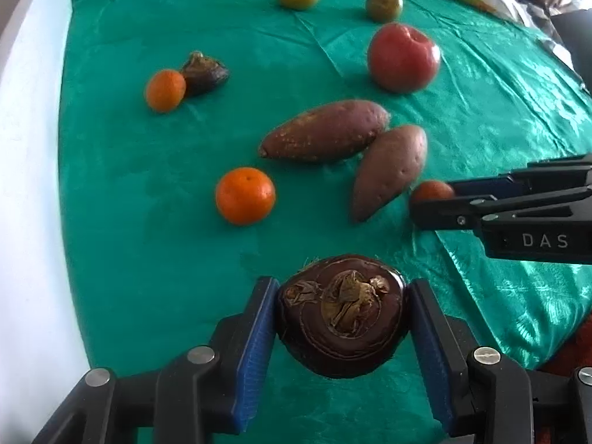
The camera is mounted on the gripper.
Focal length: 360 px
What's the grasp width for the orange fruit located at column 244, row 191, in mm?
34 mm
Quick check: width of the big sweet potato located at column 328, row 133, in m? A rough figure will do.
0.04 m
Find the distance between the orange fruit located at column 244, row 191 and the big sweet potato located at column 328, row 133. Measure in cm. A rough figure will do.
7 cm
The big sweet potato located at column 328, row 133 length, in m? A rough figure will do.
0.09 m
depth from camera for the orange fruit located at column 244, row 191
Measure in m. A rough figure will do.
0.19 m
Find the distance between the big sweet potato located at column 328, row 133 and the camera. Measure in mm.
226 mm
